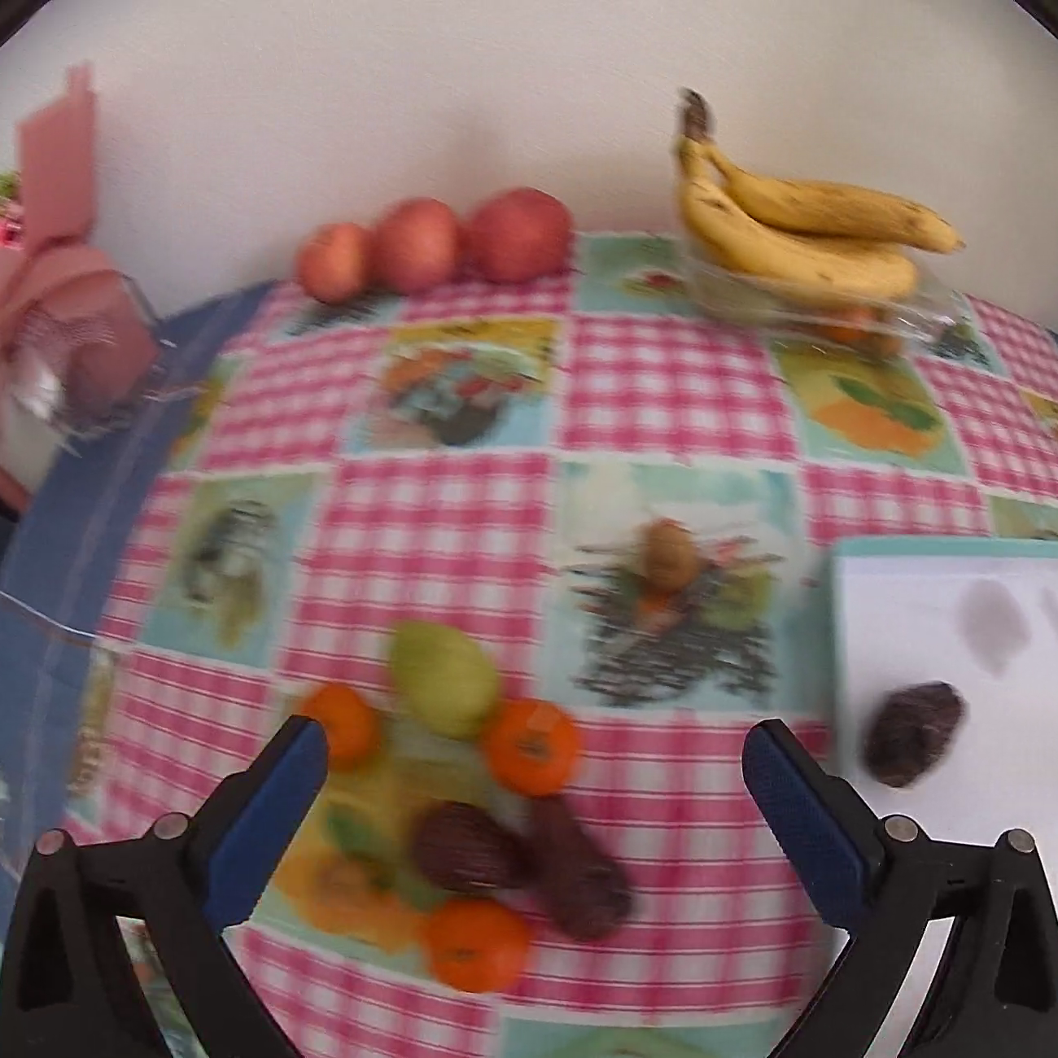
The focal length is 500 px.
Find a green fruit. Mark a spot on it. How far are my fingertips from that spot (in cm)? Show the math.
Where the fingertips would meet: pixel (529, 703), depth ≈ 13.1 cm
Green fruit: pixel (443, 677), depth ≈ 16.7 cm
Forward = object depth - fingertip depth = 16.7 - 13.1 = 3.6 cm
Right of the fingertips ≈ -3.0 cm
Down from the fingertips ≈ 0.1 cm
Distance = sqrt(forward^2 + right^2 + down^2) = sqrt(3.6^2 + (-3.0)^2 + 0.1^2) = 4.7 cm
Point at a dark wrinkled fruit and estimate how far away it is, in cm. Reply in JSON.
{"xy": [913, 729], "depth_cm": 13.1}
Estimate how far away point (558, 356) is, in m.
0.266
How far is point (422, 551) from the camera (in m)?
0.226
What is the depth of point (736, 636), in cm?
19.1
